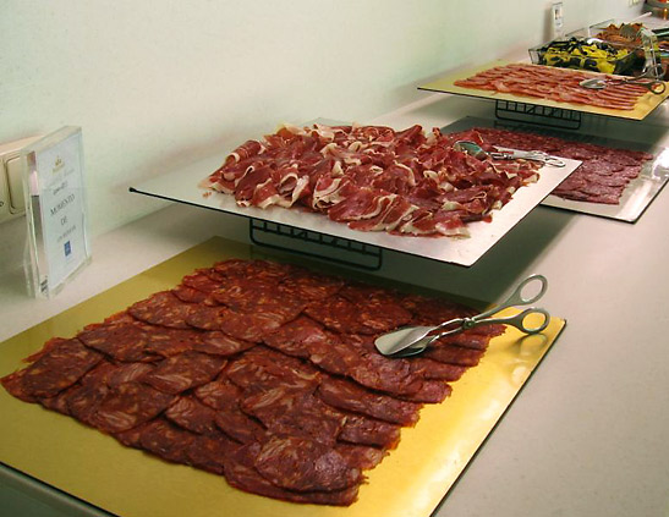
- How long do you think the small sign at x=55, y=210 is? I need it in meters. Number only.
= 0.163
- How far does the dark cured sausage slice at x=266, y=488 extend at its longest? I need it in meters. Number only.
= 0.106
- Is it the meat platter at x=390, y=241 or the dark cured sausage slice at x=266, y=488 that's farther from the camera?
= meat platter
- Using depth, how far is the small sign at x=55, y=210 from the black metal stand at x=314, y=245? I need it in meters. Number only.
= 0.327
